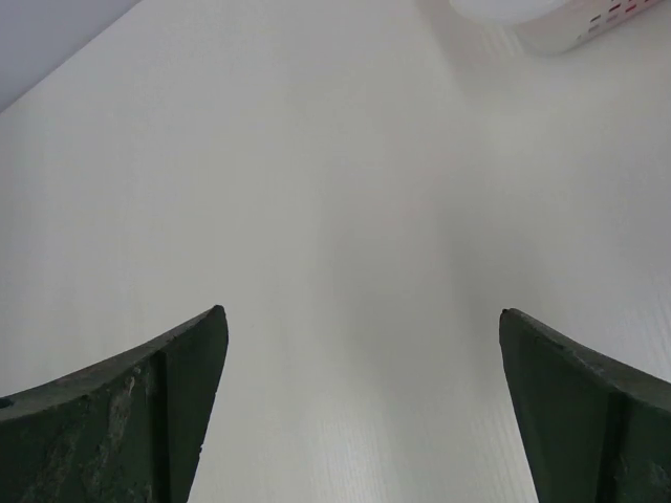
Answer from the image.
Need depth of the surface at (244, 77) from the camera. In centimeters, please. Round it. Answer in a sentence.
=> Measured from the camera, the surface at (244, 77) is 44 cm away.
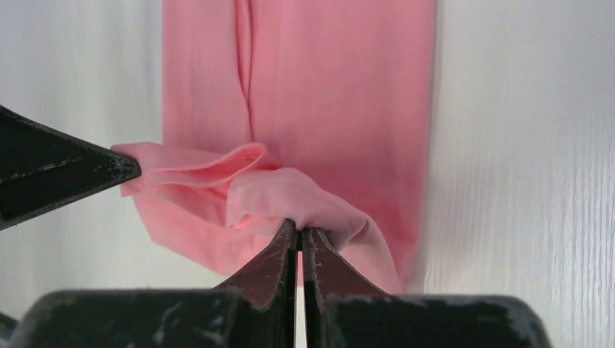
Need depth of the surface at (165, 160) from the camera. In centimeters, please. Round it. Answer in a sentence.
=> Measured from the camera, the surface at (165, 160) is 23 cm away.
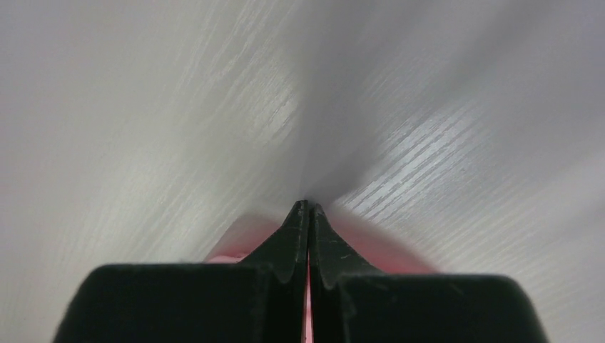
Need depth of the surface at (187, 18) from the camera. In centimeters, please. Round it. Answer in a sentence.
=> Measured from the camera, the surface at (187, 18) is 11 cm away.
